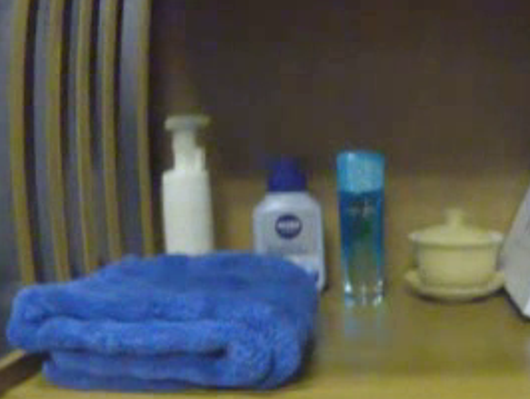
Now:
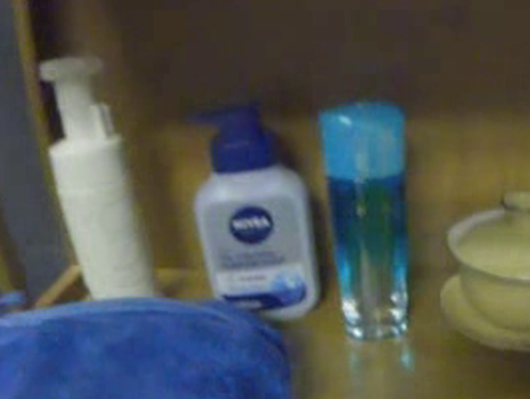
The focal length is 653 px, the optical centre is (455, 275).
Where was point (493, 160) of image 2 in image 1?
[436, 202]
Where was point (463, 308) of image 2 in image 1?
[417, 280]
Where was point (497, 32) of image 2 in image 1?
[436, 122]
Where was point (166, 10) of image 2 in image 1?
[236, 102]
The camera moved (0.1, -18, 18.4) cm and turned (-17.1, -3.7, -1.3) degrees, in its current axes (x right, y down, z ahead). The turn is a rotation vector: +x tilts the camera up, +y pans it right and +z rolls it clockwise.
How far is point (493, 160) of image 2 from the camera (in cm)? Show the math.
In image 1: (436, 202)
Lens distortion: too large to triangulate
Depth by eye ≈ 38.7 cm
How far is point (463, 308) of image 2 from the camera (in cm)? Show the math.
In image 1: (417, 280)
Lens distortion: small
Corrected for the turn = (417, 280) rotated by (17.1, 3.7, 1.3) degrees = (461, 79)
Disparity in y = 79 - 308 = -229 px
Pixels from centre = 79 - 275 = -196 px
Depth = (focal length · move down - pixels from centre · move ahead) / disparity = (653 · (-18) - (-196) · 18.4) / (-229) = (-11754 - (-3606.4)) / (-229) = -8147.6 / (-229) = 35.6 cm
